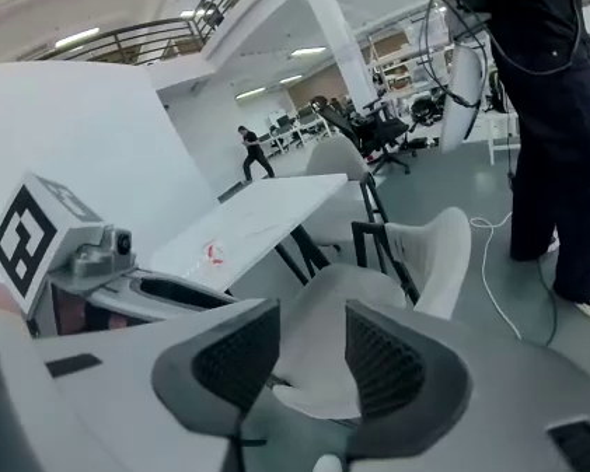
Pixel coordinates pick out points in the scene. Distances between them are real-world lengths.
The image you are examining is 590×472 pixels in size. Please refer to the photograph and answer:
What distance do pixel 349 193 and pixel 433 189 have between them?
0.93 metres

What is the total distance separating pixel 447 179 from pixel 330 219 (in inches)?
46.42

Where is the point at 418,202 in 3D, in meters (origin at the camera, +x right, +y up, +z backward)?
(0.890, 0.221, -1.367)

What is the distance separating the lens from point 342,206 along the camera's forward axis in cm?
89.8

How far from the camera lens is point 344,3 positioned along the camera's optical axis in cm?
155.1

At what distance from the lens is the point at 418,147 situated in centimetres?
194.5

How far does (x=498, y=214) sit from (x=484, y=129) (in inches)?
57.77

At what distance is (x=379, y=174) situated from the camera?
1.92 metres

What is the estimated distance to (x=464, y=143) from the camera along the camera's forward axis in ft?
5.23

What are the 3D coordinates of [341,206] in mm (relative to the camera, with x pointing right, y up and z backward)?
(201, 126, -899)

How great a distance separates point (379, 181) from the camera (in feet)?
5.97

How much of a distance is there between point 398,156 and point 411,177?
1.730 feet

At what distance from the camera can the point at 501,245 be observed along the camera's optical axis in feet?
2.66

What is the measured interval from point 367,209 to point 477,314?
66.1 centimetres

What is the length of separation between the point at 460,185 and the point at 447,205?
25.3 cm

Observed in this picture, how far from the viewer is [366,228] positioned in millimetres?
641

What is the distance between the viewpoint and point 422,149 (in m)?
1.89

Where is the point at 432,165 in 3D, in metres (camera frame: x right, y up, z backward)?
(1.231, 0.594, -1.592)
